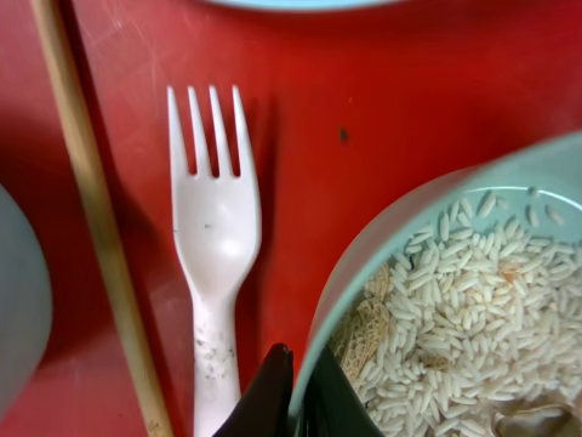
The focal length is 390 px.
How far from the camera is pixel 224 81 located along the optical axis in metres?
0.10

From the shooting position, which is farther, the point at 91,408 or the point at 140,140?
the point at 91,408

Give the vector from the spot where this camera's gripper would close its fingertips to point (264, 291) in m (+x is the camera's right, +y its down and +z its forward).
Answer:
(-0.009, -0.013, 0.024)

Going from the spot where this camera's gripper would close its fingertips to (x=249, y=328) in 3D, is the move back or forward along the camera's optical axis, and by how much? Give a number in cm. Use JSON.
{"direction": "forward", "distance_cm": 2.8}

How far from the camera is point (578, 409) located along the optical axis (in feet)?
0.35

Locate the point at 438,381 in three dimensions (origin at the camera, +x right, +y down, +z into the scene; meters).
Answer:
(0.041, 0.046, 0.109)

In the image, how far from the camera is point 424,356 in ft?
0.36

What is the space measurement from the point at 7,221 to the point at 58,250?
0.02 meters

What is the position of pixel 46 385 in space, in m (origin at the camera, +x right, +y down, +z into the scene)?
(-0.085, 0.058, 0.137)

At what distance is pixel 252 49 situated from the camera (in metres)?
0.10

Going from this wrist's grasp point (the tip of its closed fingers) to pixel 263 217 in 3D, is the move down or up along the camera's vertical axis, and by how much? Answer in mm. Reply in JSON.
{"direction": "up", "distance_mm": 35}

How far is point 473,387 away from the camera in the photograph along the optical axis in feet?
0.36

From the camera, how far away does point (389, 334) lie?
108mm

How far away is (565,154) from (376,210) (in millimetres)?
49

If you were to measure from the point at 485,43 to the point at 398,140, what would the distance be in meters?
0.03

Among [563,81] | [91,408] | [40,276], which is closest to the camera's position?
[563,81]

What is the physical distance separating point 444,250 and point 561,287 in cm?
3.6

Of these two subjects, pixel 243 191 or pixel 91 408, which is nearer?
pixel 243 191

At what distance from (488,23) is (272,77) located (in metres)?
0.06

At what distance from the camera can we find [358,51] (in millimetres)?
99

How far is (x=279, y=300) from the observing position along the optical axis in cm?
11.9

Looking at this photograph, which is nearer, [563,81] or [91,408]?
[563,81]

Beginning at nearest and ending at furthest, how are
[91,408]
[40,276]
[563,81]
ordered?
[563,81], [40,276], [91,408]

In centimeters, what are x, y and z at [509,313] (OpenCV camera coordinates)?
(6.0, 2.6, 10.7)

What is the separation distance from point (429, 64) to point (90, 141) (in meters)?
0.09

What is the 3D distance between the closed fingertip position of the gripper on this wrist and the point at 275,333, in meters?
0.03

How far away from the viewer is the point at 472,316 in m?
0.11
